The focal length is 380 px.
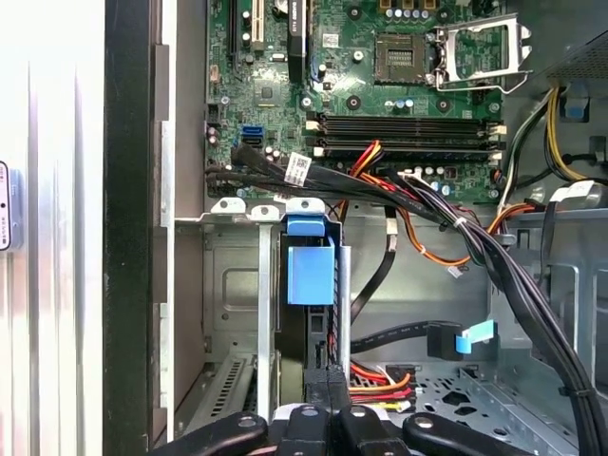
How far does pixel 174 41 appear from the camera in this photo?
0.158 m

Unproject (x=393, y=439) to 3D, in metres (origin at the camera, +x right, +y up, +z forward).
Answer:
(0.023, -0.052, 0.094)

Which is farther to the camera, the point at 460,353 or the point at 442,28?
the point at 442,28

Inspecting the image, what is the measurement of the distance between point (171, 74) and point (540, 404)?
1.024ft

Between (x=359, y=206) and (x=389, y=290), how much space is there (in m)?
0.077

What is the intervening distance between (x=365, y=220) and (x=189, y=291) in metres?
0.154

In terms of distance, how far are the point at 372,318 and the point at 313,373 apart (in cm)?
18.3

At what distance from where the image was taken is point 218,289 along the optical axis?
321mm

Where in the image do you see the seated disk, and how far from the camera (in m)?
[311, 272], 0.169 m

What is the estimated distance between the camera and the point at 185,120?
252mm

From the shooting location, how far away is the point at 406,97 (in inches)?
12.25

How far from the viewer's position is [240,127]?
0.307 m

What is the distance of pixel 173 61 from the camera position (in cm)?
15.8

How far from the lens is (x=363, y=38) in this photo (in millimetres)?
310

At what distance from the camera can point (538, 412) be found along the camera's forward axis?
0.851 ft

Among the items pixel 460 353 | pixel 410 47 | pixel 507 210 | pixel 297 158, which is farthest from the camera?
pixel 410 47

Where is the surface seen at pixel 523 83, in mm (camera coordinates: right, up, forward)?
(173, 116, 291)

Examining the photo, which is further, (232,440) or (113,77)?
(113,77)
